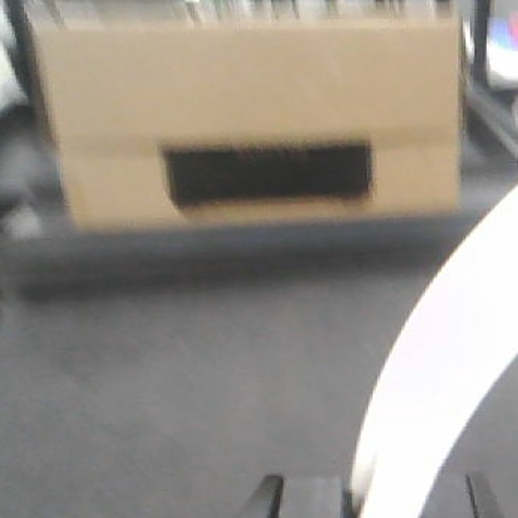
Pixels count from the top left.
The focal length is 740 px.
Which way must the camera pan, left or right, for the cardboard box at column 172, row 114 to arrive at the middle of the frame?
left
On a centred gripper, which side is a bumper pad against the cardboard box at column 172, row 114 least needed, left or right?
right
